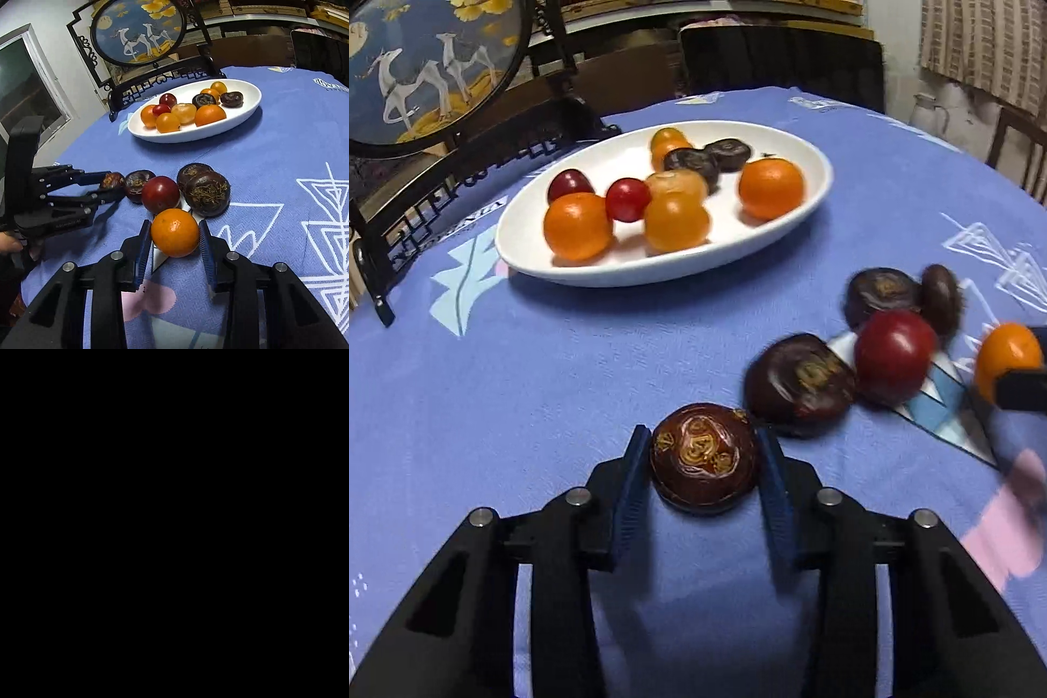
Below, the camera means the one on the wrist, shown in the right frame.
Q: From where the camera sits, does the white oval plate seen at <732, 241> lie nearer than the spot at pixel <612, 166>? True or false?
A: True.
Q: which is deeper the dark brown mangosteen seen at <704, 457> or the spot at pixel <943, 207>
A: The spot at pixel <943, 207>.
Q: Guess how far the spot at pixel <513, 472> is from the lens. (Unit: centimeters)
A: Approximately 12.8 centimetres.
